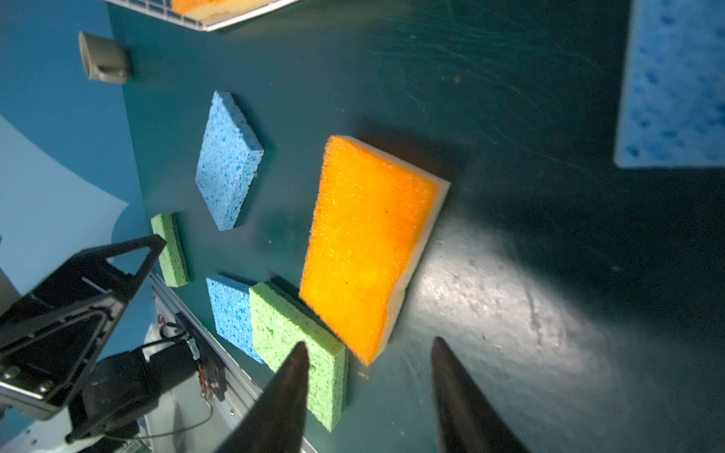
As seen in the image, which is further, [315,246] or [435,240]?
[315,246]

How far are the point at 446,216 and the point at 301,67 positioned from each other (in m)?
0.142

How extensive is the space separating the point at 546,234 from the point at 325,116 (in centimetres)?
14.3

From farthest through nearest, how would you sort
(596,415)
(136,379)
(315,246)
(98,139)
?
(98,139) > (136,379) > (315,246) > (596,415)

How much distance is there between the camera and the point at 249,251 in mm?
283

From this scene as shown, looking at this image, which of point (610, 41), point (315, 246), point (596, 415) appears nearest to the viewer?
point (610, 41)

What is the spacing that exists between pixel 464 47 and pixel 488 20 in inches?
0.49

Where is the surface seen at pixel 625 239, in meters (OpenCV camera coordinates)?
(0.096, 0.012, 0.094)

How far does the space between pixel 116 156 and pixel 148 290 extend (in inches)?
12.85

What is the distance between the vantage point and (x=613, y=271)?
0.097m

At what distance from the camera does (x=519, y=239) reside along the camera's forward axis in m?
0.115

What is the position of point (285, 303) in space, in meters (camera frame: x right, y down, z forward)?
(-0.072, 0.083, 0.232)

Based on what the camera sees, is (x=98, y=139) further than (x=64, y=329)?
Yes

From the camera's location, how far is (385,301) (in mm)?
145

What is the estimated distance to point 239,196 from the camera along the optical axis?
0.259 m

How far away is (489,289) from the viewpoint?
0.127m

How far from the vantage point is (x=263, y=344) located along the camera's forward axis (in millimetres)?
249

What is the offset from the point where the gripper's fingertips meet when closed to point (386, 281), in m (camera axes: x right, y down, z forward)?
(0.013, -0.012, 0.048)

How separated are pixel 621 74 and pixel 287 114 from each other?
19.0cm

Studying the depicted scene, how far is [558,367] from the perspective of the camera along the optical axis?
0.114 metres

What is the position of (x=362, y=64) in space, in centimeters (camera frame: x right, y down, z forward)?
(-0.1, -8.0, 15.2)

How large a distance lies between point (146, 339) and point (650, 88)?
0.860 meters

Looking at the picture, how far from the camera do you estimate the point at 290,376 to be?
0.080m

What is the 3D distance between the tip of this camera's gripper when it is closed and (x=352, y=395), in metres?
0.153

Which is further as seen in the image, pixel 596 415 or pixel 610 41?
pixel 596 415

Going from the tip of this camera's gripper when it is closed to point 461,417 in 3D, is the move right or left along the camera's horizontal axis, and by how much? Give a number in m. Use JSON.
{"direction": "right", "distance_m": 0.025}

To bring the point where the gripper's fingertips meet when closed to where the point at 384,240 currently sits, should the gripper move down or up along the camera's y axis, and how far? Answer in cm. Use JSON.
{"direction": "up", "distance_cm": 3.3}
